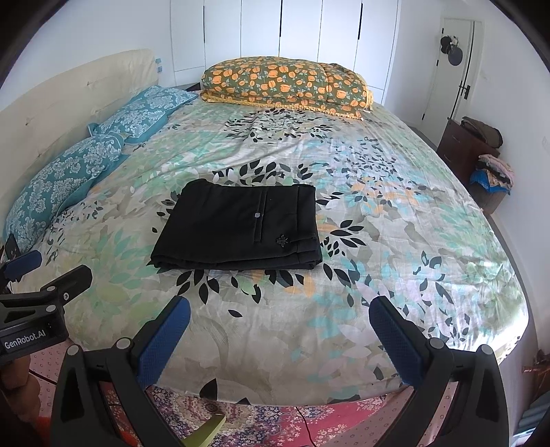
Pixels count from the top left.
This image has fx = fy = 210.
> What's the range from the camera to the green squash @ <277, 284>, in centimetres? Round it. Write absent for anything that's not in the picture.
absent
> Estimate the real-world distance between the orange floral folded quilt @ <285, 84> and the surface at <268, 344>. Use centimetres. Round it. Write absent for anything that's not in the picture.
Straight line: 108 centimetres.
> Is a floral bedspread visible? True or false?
True.
